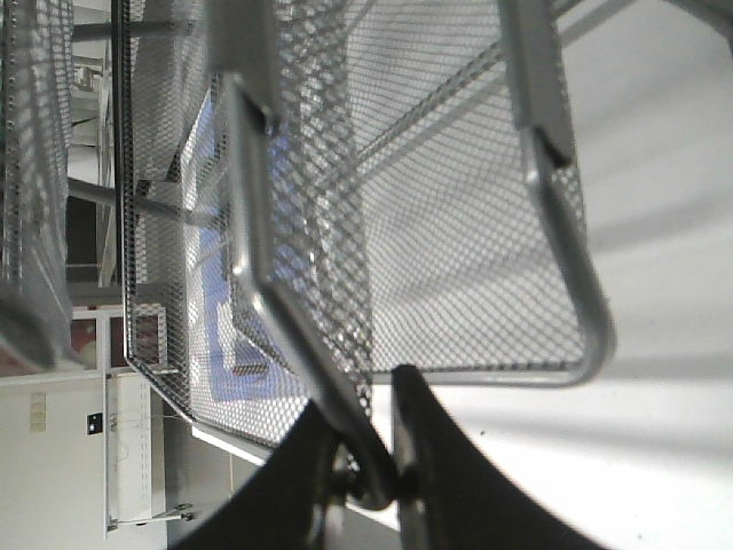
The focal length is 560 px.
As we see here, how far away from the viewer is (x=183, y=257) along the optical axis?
0.309m

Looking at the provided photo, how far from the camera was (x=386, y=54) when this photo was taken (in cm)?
28.0

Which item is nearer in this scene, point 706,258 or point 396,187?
point 706,258

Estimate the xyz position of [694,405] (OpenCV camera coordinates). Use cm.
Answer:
(9.1, 3.9, 15.6)

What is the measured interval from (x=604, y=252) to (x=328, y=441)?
0.424 ft

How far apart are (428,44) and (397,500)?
0.203 meters

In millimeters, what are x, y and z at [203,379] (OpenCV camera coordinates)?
(-83, 61, 293)

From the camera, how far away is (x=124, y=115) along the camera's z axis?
0.314m

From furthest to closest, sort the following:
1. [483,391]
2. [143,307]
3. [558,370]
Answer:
1. [143,307]
2. [483,391]
3. [558,370]

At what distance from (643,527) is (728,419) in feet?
0.152

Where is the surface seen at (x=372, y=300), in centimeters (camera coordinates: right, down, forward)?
(0.5, 2.1, 30.8)

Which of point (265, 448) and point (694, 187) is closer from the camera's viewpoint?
point (694, 187)

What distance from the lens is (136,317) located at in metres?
0.311

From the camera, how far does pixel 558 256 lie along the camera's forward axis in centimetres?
10.9

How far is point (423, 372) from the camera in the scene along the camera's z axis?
272 millimetres

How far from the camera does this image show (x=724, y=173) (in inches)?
5.81

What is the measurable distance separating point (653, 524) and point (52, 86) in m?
0.248

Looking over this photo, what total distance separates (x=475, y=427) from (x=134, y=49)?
27.1 cm

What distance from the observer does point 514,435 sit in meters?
0.219

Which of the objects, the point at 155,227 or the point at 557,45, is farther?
the point at 155,227

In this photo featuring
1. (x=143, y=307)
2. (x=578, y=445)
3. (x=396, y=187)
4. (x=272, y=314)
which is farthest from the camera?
(x=143, y=307)

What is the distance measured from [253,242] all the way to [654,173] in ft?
0.444

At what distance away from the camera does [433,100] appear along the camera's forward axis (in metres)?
0.245
